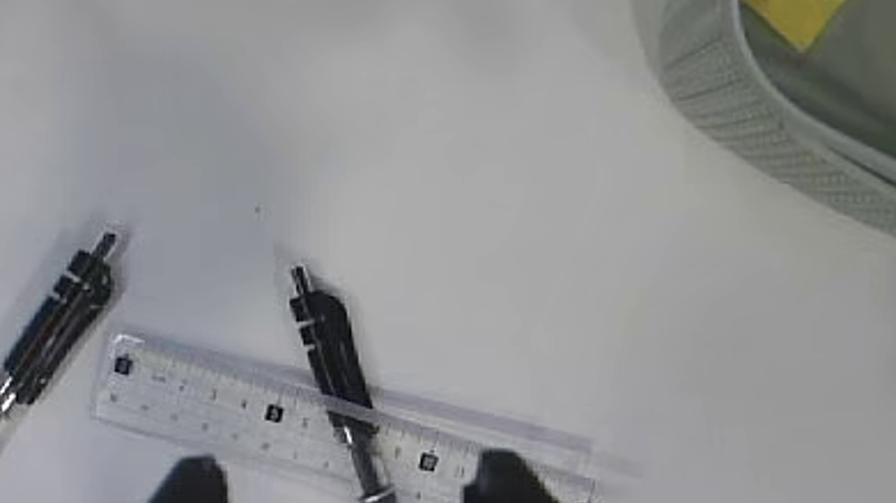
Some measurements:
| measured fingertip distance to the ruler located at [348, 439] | 23.1 cm |
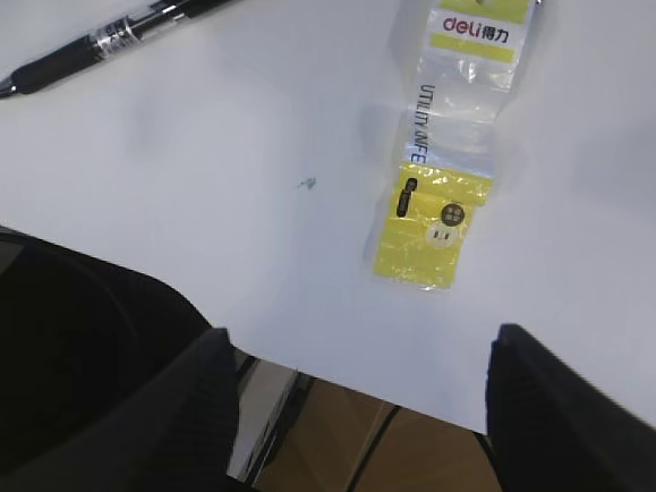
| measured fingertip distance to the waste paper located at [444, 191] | 12.6 cm |
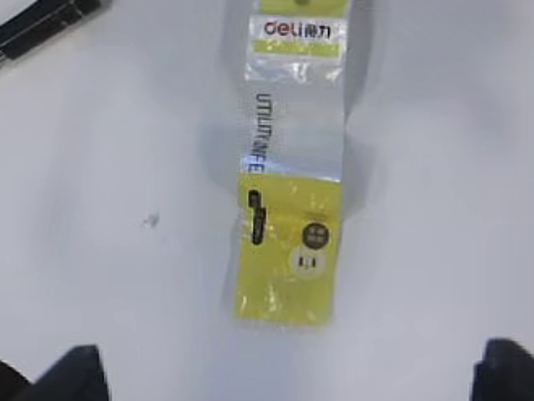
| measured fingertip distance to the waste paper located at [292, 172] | 18.4 cm |
